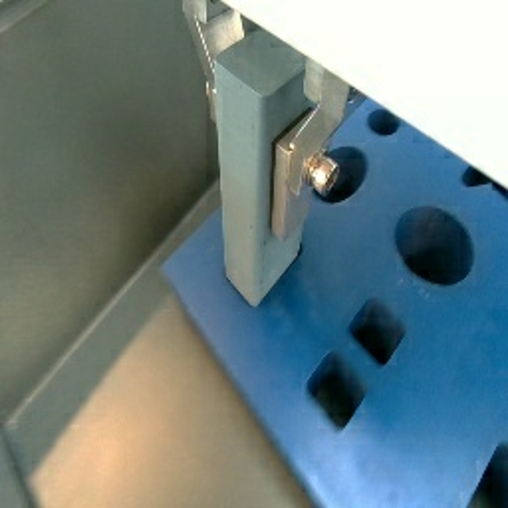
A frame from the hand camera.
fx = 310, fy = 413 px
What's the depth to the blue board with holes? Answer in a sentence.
The camera is 15.2 cm from the blue board with holes.
